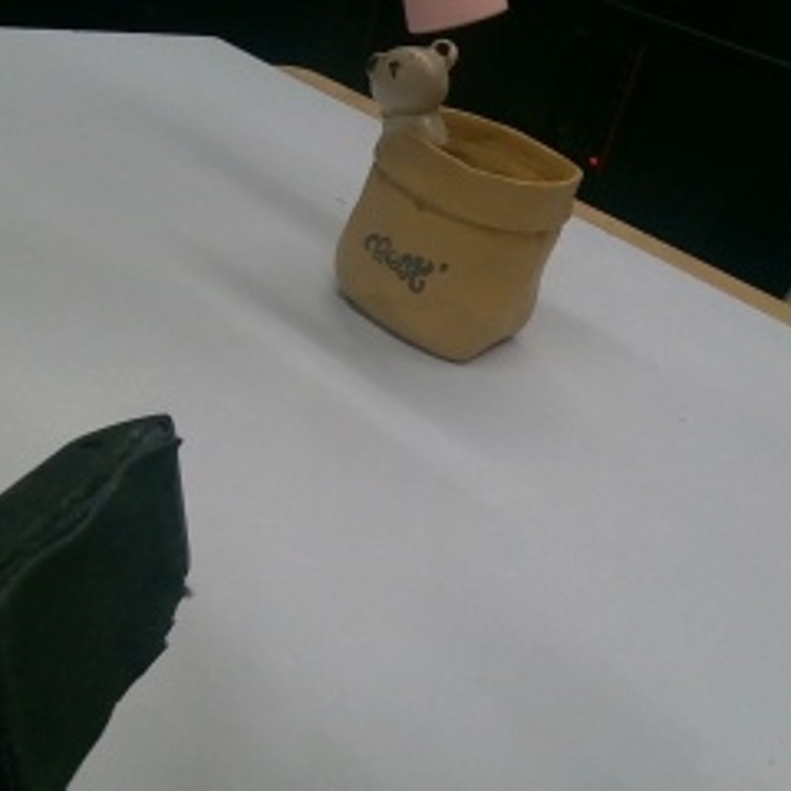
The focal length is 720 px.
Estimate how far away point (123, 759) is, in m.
0.14
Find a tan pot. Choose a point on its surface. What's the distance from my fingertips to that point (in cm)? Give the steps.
Where the fingertips would meet: at (506, 437), depth ≈ 11.2 cm
Tan pot: at (463, 205), depth ≈ 24.9 cm
Forward = object depth − fingertip depth = 24.9 − 11.2 = 13.7 cm
Right of the fingertips ≈ -0.4 cm
Down from the fingertips ≈ -7.2 cm
Distance = √(forward² + right² + down²) = √(13.7² + (-0.4)² + (-7.2)²) = 15.5 cm
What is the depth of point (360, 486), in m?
0.22
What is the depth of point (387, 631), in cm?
17.6
